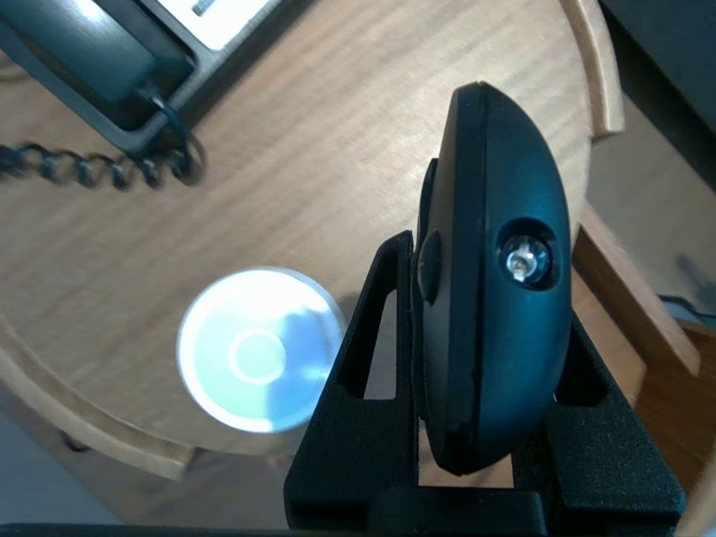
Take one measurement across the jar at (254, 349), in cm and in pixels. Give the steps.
Real size ≈ 8.2 cm
Opposite edges: (223, 423), (289, 269)
Size in the image = √((289 - 223)² + (423 - 269)²) = 168 px
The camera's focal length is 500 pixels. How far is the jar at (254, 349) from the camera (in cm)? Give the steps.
Depth = focal length · real size / size in the image = 500 · 8.2 / 168 = 24.4 cm
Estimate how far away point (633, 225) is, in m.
0.91
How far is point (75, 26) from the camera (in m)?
0.23
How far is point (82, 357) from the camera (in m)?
0.29
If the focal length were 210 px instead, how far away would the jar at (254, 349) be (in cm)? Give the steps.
Depth = focal length · real size / size in the image = 210 · 8.2 / 168 = 10.2 cm
